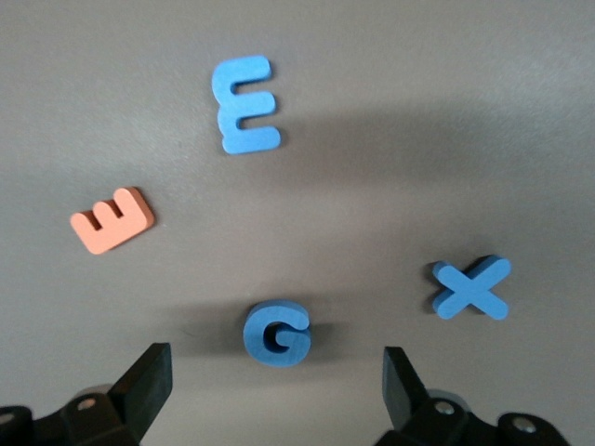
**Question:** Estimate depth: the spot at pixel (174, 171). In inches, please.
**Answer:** 6.2 inches or so.

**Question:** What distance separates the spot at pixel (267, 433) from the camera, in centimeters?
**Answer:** I'd estimate 18.7 centimeters.

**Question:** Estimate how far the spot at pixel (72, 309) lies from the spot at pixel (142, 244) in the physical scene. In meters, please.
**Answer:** It comes to 0.050 meters.

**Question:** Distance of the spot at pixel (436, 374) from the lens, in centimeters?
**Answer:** That's 17.8 centimeters.

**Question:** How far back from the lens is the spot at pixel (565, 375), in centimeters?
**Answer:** About 17.7 centimeters from the camera.

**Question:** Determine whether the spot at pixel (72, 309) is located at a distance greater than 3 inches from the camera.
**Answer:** yes

